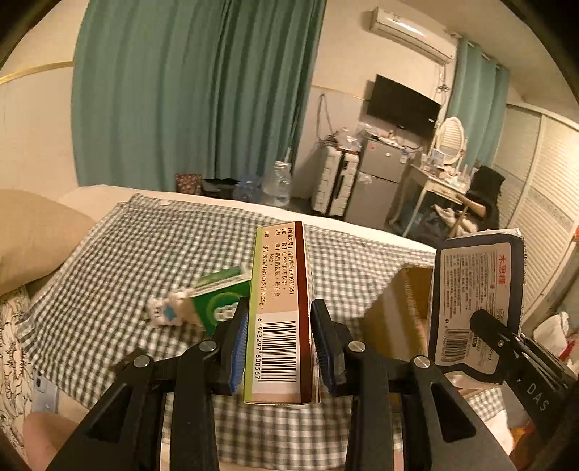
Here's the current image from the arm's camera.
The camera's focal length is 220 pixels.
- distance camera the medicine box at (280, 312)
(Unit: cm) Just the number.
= 10.3
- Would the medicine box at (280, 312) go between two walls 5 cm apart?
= Yep
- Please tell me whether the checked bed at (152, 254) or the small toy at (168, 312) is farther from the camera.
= checked bed
